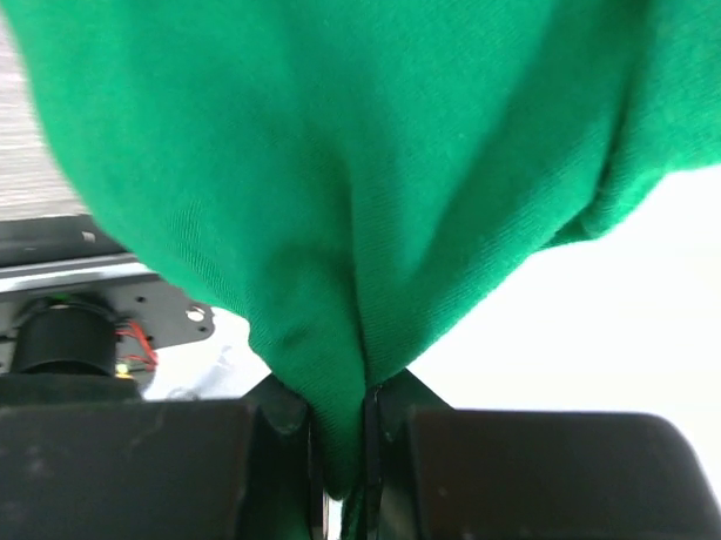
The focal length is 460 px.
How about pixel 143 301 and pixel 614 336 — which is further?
pixel 614 336

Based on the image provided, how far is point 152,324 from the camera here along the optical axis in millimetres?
361

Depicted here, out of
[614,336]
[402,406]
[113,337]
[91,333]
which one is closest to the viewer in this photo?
[402,406]

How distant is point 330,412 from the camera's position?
3.38 inches

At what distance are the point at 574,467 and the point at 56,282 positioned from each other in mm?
356

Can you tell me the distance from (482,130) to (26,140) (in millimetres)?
264

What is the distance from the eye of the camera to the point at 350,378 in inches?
3.54

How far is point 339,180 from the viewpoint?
11.9 cm

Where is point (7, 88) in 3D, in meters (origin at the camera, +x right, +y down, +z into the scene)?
(-0.188, -0.096, 0.241)

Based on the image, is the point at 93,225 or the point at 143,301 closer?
the point at 93,225

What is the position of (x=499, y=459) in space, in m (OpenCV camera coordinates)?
(0.010, 0.013, 0.032)

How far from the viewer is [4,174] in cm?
26.4

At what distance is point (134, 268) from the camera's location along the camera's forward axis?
33.0 centimetres

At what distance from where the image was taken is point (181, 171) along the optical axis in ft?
0.40

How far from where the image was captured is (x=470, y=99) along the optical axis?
0.12 metres

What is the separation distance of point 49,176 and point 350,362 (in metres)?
0.27

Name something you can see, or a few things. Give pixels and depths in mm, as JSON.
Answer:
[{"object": "green t-shirt", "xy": [334, 167], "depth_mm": 119}]
